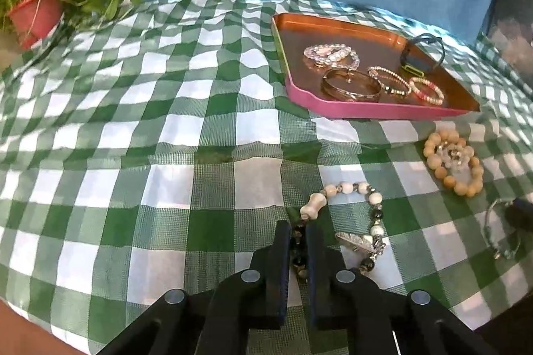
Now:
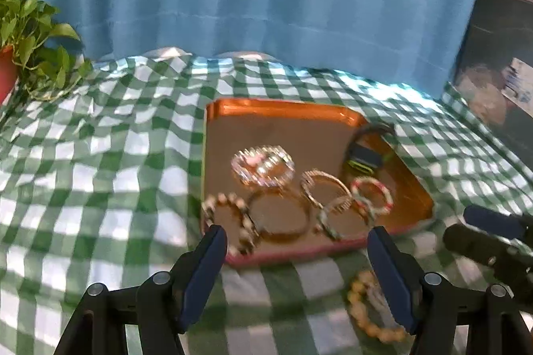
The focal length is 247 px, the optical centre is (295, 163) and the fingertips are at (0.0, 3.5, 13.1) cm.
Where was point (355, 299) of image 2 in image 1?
[431, 152]
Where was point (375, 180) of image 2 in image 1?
[427, 81]
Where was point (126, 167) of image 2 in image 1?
[201, 53]
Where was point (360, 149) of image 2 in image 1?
[412, 58]
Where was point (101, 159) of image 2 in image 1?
[173, 48]
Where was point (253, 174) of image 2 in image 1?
[326, 59]
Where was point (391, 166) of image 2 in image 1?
[439, 73]
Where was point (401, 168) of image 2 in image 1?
[448, 76]
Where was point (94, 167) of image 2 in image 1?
[166, 54]
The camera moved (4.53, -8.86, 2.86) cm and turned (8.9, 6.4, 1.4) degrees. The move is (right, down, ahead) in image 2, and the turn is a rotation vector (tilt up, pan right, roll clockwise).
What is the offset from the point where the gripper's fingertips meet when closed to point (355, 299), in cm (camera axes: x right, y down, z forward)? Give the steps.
In image 1: (431, 152)
Lens distortion: too large to triangulate
Depth by eye ≈ 16.8 cm
Right of the camera ≈ 4.7 cm
Down from the camera ≈ 10.7 cm
From the fingertips = (right, down, depth) - fingertips = (4.7, 10.7, 16.8) - (0.0, 3.5, 13.1) = (4.7, 7.2, 3.7) cm
Is that point where the fingertips would close? no
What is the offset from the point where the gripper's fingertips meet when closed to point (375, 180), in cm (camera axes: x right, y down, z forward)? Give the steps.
In image 1: (427, 81)
Lens distortion: too large to triangulate
Depth by eye ≈ 28.4 cm
Right of the camera ≈ 9.5 cm
Down from the camera ≈ 2.1 cm
From the fingertips = (right, down, depth) - fingertips = (9.5, 2.1, 28.4) - (0.0, 3.5, 13.1) = (9.5, -1.4, 15.3) cm
Is that point where the fingertips would close? no
